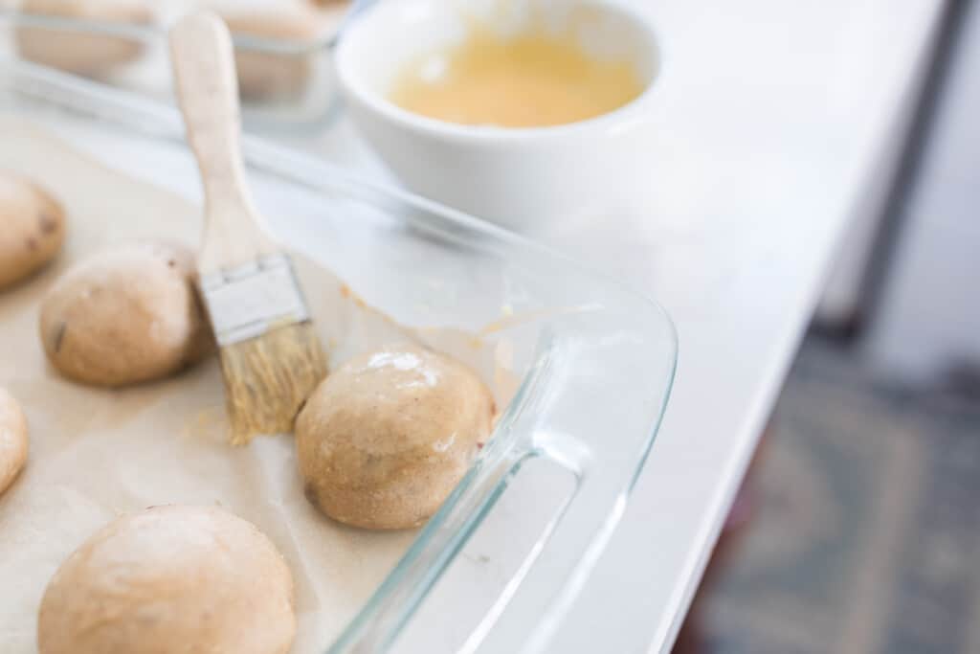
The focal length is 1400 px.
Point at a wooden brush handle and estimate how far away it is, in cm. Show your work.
Position in the image: (216, 139)
Opposite edges: (195, 13), (236, 262)
Size in the image = √((236 − 195)² + (262 − 13)²) = 252 px
Real size ≈ 9.9 cm
Distance from the camera = focal length × real size ÷ size in the image = 1400 × 9.9 ÷ 252 = 55.0 cm
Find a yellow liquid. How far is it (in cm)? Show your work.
Position in the image: (515, 81)
Opposite edges: (393, 85), (642, 81)
Size in the image = √((642 − 393)² + (85 − 81)²) = 249 px
Real size ≈ 11.7 cm
Distance from the camera = focal length × real size ÷ size in the image = 1400 × 11.7 ÷ 249 = 65.8 cm
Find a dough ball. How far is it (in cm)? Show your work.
Position in the image: (390, 437)
Opposite edges: (310, 497), (475, 375)
Size in the image = √((475 − 310)² + (497 − 375)²) = 205 px
Real size ≈ 7.1 cm
Distance from the camera = focal length × real size ÷ size in the image = 1400 × 7.1 ÷ 205 = 48.5 cm
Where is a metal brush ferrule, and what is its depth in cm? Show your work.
Position in the image: (253, 299)
Opposite edges: (208, 311), (299, 286)
Size in the image = √((299 − 208)² + (311 − 286)²) = 94 px
Real size ≈ 3.6 cm
Distance from the camera = focal length × real size ÷ size in the image = 1400 × 3.6 ÷ 94 = 53.6 cm
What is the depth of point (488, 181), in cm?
56.9
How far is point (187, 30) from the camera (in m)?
0.54
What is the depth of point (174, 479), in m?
0.51
